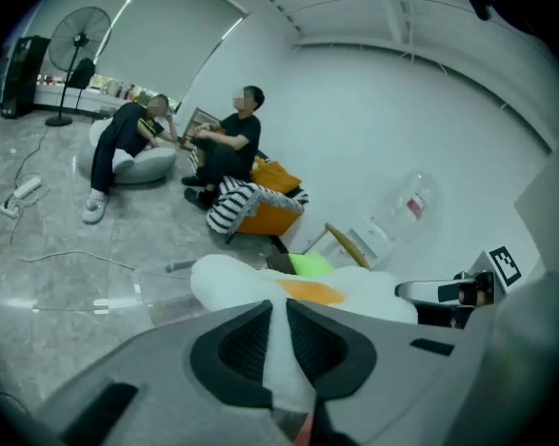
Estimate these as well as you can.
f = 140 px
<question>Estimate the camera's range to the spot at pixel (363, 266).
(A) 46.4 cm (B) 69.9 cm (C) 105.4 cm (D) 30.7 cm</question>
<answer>(B)</answer>
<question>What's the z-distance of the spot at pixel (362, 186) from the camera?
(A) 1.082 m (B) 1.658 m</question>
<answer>(A)</answer>
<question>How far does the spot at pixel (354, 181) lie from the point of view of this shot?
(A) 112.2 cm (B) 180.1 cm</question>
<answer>(A)</answer>
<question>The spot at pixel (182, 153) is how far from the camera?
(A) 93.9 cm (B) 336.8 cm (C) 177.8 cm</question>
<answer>(C)</answer>
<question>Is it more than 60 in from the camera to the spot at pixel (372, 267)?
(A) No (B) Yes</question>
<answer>(A)</answer>
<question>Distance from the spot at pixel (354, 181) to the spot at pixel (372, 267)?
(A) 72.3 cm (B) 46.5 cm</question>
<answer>(A)</answer>
